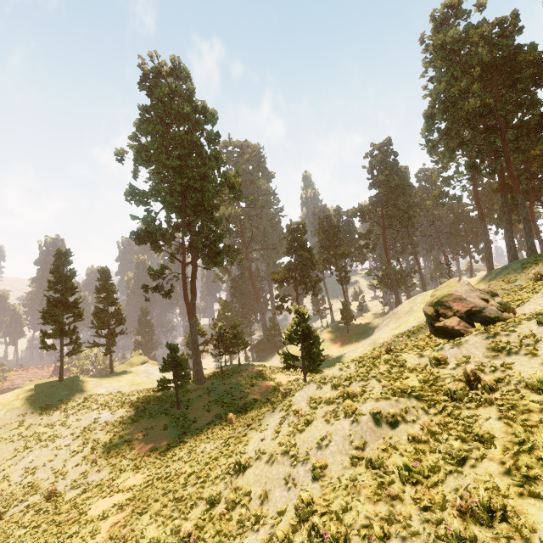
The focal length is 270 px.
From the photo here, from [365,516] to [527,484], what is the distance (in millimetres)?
3641

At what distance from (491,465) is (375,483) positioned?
2.87m

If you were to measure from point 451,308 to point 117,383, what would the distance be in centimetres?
3821

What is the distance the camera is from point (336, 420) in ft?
35.6

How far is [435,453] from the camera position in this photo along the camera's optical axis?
7.53 metres

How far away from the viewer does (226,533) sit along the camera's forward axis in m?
9.25

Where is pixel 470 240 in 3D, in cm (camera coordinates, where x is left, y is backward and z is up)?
(-4905, -6694, 764)

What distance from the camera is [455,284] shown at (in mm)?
14945

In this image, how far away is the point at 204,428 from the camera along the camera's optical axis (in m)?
20.9

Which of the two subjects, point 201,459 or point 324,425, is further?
point 201,459

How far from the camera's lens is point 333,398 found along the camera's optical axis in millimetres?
12578

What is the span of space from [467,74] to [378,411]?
4862 cm

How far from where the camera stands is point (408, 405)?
374 inches

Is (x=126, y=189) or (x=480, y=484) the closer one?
(x=480, y=484)

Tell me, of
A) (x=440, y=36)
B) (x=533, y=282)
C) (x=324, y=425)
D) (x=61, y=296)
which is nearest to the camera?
(x=324, y=425)

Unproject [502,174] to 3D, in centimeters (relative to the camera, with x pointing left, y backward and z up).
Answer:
(-3233, -3797, 1359)

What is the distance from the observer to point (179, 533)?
33.4ft

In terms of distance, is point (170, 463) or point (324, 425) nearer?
point (324, 425)

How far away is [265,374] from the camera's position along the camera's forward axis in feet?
107

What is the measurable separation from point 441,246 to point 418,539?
77.6 meters

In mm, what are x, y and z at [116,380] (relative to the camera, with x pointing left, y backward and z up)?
(20531, -36000, -14456)

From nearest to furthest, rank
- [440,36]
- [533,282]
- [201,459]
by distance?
[201,459] → [533,282] → [440,36]

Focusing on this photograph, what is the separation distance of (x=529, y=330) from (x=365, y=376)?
20.8ft
